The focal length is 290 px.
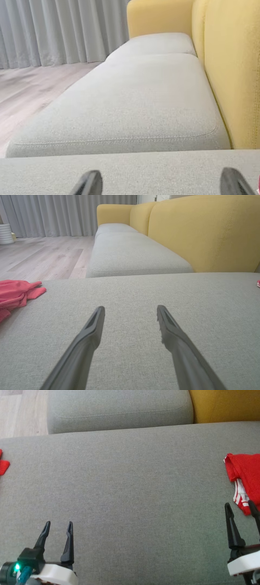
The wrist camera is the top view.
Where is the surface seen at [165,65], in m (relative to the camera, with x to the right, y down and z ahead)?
(0.151, -0.135, 1.300)

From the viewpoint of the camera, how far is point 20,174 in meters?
0.481

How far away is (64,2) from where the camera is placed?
12.986 ft

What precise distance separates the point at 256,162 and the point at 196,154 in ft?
0.331

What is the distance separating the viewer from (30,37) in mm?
4141

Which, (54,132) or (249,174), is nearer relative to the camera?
(249,174)

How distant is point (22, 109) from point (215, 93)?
1668 mm

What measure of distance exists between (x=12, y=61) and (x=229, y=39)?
3954mm

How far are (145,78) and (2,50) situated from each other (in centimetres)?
364.2

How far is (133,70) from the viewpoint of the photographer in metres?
1.237

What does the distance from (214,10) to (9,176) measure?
972 millimetres

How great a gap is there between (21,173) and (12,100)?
2.256 meters

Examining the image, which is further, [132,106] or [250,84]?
[132,106]

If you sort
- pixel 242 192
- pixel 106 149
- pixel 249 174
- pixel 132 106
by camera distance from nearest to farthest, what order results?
pixel 242 192
pixel 249 174
pixel 106 149
pixel 132 106

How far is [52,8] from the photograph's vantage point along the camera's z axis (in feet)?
13.171

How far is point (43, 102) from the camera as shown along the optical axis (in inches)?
95.19

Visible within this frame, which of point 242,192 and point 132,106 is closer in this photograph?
point 242,192

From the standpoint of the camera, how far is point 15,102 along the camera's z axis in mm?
2472

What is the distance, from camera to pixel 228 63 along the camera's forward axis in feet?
2.540

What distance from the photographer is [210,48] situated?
1.203 m

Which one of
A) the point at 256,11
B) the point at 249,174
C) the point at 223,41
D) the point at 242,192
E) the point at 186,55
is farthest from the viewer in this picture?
the point at 186,55

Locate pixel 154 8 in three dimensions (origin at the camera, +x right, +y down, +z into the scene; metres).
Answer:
(0.236, -0.809, 2.908)

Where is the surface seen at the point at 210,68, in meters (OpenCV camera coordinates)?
(0.316, -0.114, 1.166)
